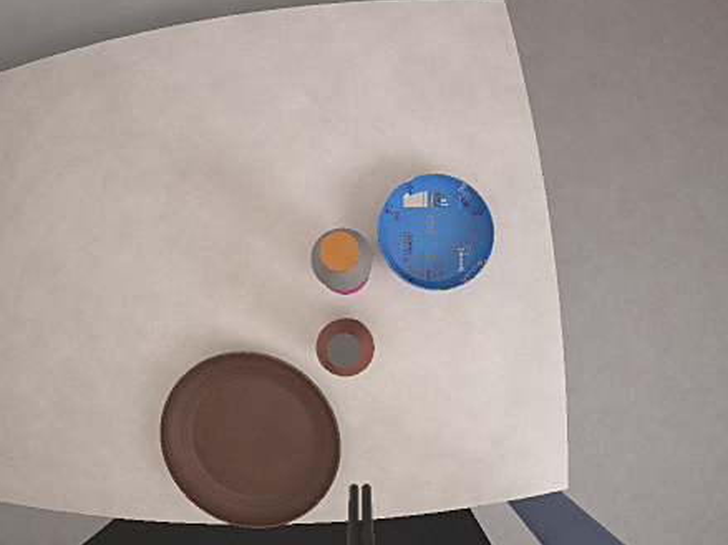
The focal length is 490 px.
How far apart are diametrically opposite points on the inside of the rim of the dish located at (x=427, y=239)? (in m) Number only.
0.12

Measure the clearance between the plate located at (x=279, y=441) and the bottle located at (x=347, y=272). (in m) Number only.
0.09

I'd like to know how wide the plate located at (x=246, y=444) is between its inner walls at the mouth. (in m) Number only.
0.20

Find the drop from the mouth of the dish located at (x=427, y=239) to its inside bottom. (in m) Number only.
0.03

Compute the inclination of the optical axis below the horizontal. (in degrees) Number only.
85

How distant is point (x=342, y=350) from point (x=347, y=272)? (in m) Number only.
0.07

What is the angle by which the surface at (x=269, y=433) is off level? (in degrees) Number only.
0

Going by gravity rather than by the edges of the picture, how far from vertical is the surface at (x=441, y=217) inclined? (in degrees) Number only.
90

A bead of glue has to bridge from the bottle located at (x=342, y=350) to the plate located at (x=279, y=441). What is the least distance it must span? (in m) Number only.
0.03

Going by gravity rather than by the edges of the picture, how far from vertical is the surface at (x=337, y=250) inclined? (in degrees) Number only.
90

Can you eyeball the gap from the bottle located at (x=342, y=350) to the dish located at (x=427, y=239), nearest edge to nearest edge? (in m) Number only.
0.06

